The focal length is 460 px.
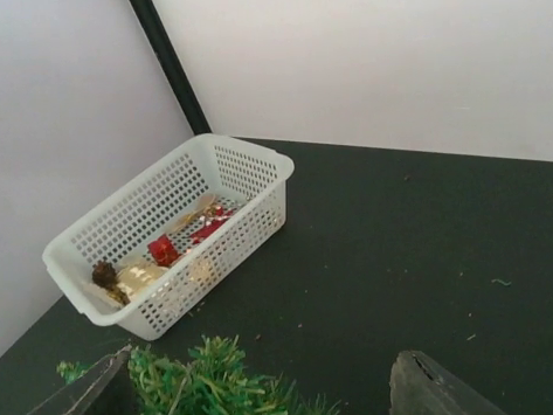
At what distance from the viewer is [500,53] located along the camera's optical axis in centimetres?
59.1

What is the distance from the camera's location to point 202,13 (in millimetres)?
814

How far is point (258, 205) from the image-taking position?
24.27 inches

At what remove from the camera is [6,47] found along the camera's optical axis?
696 millimetres

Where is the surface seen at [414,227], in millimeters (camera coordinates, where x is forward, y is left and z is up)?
(635, -187, -27)

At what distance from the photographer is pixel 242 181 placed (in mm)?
778

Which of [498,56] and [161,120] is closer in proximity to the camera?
[498,56]

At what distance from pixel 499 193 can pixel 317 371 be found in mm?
348

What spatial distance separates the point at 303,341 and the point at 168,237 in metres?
0.34

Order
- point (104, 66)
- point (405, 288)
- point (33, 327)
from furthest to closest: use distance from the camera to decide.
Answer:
point (104, 66)
point (33, 327)
point (405, 288)

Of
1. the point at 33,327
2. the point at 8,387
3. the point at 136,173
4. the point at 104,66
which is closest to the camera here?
the point at 8,387

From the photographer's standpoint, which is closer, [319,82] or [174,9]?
[319,82]

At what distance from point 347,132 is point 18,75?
0.56 m

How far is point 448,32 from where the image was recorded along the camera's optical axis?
0.61m

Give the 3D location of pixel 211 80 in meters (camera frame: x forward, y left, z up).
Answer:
(0.926, 0.133, 0.258)

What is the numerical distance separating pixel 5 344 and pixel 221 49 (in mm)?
651

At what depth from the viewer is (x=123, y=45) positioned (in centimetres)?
86.0

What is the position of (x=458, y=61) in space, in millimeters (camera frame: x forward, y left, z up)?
(627, -244, 196)

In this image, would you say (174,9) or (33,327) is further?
(174,9)

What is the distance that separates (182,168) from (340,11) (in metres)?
0.36

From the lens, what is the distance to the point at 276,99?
33.95 inches

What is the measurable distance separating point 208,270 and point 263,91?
15.55 inches

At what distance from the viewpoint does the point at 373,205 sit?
27.34 inches
